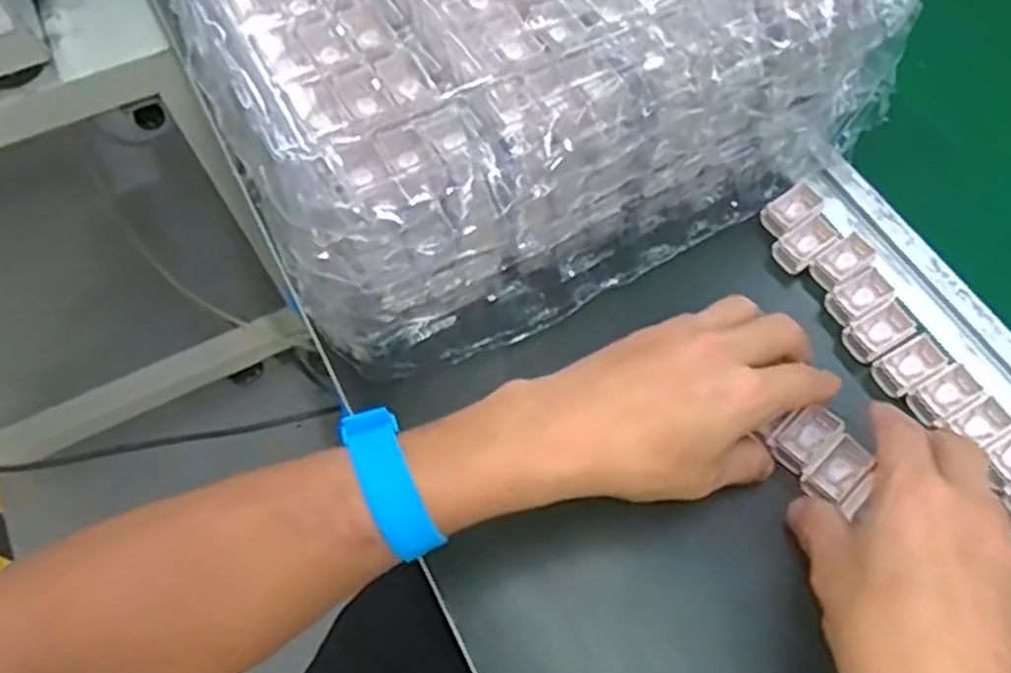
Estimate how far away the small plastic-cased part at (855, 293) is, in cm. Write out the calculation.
Endpoints: (829, 314), (888, 278)
Real span: about 3.9 cm
Span in the image = sqrt((888 - 829)^2 + (314 - 278)^2) = 69 px
Focal length: about 780 px
Depth = focal length * real span / span in the image = 780 * 3.9 / 69 = 44.1 cm
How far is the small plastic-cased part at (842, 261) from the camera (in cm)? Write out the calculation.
Endpoints: (812, 279), (869, 245)
Real span: about 3.8 cm
Span in the image = sqrt((869 - 812)^2 + (279 - 245)^2) = 66 px
Depth = focal length * real span / span in the image = 780 * 3.8 / 66 = 44.9 cm
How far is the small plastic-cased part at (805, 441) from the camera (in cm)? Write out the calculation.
Endpoints: (776, 461), (833, 414)
Real span: about 3.8 cm
Span in the image = sqrt((833 - 776)^2 + (461 - 414)^2) = 74 px
Depth = focal length * real span / span in the image = 780 * 3.8 / 74 = 40.1 cm
